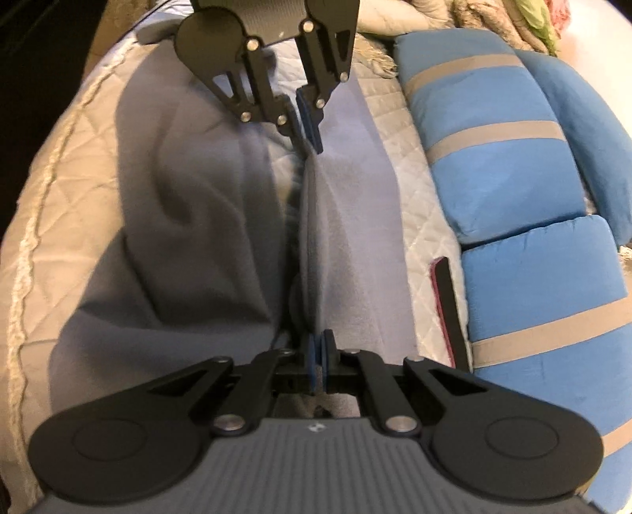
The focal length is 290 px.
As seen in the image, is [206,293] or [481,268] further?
[481,268]

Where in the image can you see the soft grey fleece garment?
(348,237)

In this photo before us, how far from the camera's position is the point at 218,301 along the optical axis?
15.6 centimetres

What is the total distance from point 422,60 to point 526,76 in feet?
0.85

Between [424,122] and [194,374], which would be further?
[424,122]

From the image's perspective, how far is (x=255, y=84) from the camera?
162mm

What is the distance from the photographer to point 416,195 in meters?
0.42

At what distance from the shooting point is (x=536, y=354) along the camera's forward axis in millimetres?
336

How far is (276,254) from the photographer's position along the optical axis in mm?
204

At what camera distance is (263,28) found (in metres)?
0.14

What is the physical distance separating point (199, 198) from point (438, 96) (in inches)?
23.41

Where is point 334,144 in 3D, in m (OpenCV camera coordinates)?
(0.022, -0.138, 0.311)

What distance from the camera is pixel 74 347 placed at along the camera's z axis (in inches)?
3.83

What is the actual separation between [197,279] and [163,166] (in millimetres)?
74

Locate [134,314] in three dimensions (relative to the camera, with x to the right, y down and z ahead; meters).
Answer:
(-0.094, 0.025, 0.133)

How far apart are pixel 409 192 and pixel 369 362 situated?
0.37 metres

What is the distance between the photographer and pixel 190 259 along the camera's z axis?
152mm

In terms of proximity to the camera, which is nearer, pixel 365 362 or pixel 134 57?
pixel 365 362
